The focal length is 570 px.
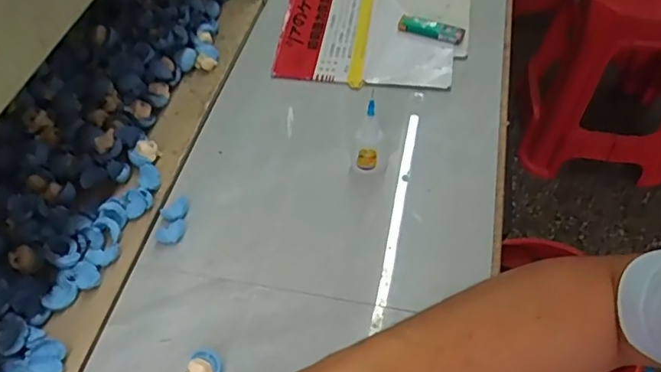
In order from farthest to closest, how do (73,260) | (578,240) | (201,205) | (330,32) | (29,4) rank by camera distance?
(578,240) → (330,32) → (201,205) → (73,260) → (29,4)

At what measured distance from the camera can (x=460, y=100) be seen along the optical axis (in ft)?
2.002

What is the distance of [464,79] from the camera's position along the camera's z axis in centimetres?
63.0

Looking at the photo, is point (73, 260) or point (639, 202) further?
point (639, 202)

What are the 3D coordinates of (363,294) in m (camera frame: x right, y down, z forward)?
(0.028, 0.092, 0.482)

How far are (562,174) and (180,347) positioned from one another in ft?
3.888

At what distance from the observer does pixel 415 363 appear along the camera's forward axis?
370 millimetres

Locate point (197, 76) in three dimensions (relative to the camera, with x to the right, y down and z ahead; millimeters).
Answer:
(-147, -121, 638)

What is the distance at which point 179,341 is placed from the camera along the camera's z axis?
1.508ft

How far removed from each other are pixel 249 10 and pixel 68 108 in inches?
9.76

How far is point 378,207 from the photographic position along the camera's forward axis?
531mm

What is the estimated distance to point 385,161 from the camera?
1.807ft

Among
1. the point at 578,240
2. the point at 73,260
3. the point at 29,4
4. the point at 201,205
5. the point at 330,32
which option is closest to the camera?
the point at 29,4

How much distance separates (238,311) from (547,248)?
19.19 inches

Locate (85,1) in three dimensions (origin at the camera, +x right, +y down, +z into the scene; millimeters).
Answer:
(-163, -123, 388)

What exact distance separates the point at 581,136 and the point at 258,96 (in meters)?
1.004

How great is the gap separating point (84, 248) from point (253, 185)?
0.162 metres

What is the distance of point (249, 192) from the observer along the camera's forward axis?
557 millimetres

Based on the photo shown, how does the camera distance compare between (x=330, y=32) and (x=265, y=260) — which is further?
(x=330, y=32)

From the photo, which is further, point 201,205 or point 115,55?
point 115,55

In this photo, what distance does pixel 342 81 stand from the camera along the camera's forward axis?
644 mm

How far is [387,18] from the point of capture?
2.252 feet

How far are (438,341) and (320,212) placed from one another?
197 millimetres
